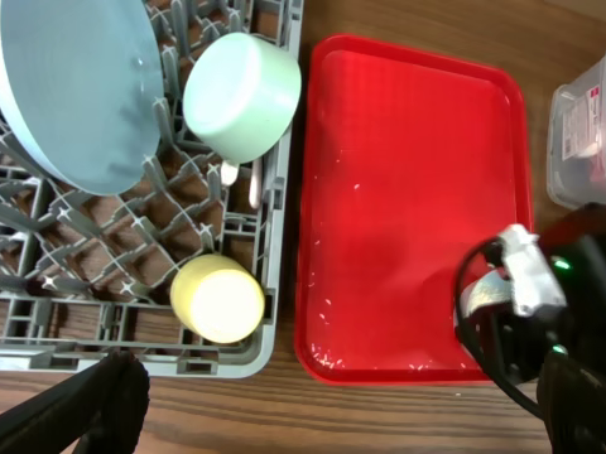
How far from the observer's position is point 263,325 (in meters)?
0.328

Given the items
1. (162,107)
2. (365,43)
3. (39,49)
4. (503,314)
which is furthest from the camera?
(365,43)

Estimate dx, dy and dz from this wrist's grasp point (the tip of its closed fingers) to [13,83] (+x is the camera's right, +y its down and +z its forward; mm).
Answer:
(-172, -115, 153)

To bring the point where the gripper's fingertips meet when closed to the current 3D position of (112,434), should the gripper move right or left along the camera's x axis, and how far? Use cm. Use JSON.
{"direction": "left", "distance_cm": 4.7}

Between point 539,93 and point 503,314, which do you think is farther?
point 539,93

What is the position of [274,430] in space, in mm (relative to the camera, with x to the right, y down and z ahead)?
(-27, 201, 406)

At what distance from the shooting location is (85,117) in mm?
332

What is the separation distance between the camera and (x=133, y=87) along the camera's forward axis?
1.287ft

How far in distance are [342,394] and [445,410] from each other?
0.121 metres

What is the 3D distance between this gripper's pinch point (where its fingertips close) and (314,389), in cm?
35.2

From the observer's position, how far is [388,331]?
0.442 meters

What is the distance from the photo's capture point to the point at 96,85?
34.6 cm

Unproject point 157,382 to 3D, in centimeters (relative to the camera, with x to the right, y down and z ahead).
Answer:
(-13.6, 14.6, 39.7)

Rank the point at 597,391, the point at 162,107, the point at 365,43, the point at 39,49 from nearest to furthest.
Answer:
the point at 597,391 → the point at 39,49 → the point at 162,107 → the point at 365,43

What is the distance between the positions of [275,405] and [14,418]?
0.375 m

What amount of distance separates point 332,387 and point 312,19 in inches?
17.16

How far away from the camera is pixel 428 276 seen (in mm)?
465

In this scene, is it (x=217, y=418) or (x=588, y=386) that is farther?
(x=217, y=418)

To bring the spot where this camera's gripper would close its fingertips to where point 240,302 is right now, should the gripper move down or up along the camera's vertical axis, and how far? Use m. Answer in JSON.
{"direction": "down", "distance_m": 0.023}

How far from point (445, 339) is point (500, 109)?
0.320 m

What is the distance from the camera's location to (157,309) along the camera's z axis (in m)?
0.405

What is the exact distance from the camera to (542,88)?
1.835ft

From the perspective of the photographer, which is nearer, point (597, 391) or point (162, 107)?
point (597, 391)

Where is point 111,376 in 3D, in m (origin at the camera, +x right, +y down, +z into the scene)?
(-0.038, 0.030, 0.086)

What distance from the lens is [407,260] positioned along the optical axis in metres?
0.464

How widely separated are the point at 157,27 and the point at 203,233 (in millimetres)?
250

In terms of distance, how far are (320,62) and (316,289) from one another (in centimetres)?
27.0
